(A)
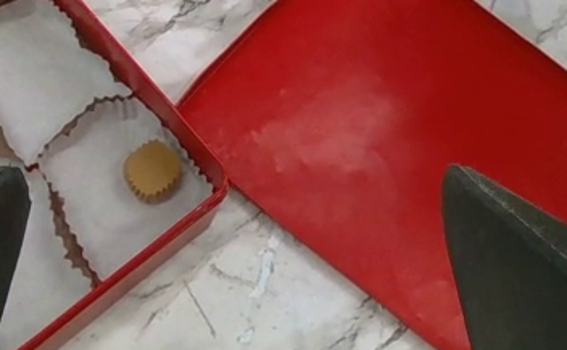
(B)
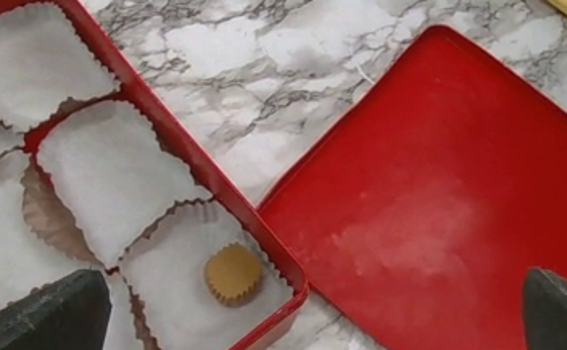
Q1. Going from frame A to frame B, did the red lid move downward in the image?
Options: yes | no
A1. yes

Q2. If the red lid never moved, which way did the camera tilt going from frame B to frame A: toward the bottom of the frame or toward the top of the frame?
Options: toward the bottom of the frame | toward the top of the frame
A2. toward the bottom of the frame

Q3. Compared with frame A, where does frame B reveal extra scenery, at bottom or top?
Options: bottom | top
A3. top

